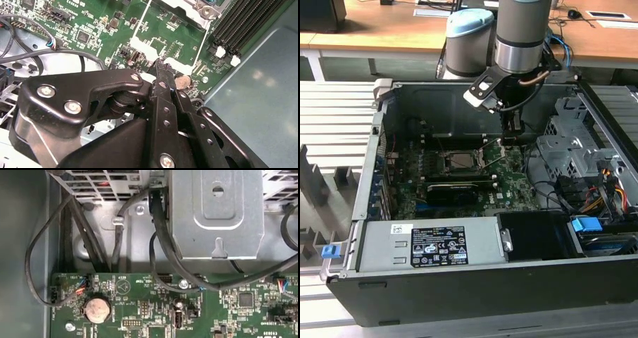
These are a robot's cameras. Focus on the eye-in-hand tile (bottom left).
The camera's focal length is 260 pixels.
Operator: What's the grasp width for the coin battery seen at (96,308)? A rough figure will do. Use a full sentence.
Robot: Width-wise, the coin battery seen at (96,308) comes in at 2cm.
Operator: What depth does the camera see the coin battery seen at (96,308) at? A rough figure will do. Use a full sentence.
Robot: The camera is separated from the coin battery seen at (96,308) by 21cm.
